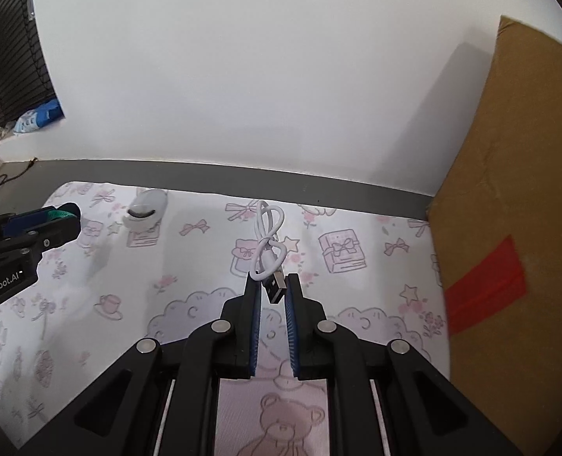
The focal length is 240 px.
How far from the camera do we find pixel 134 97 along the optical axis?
7.97 inches

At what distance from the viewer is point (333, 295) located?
0.18 meters

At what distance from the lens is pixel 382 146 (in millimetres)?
212

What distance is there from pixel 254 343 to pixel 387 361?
43 millimetres

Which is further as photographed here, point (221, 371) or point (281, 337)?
point (281, 337)

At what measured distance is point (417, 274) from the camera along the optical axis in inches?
7.35

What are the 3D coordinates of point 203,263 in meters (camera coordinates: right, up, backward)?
(-0.064, -0.030, -0.192)

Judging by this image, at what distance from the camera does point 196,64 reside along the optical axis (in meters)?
0.17

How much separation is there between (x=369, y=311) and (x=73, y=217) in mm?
223

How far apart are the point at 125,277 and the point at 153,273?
0.03 metres

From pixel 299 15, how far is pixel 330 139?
4.81 inches

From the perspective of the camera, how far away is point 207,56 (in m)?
0.17

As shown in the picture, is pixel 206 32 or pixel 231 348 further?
pixel 206 32

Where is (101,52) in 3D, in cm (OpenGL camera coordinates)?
(-19.2, 18.8, -15.2)

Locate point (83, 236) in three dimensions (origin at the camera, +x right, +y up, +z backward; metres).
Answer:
(-0.218, -0.012, -0.202)

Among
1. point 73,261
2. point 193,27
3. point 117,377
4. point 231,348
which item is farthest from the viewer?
point 73,261

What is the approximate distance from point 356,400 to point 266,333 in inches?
4.88

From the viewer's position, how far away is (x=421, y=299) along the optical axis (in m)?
0.17

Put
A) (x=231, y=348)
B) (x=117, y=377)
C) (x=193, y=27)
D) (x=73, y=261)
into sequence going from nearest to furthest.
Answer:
(x=117, y=377), (x=231, y=348), (x=193, y=27), (x=73, y=261)

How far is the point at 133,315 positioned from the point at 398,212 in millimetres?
264

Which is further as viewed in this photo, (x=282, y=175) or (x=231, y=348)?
(x=282, y=175)

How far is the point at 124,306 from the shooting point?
163 millimetres

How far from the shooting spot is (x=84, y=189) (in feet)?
0.81
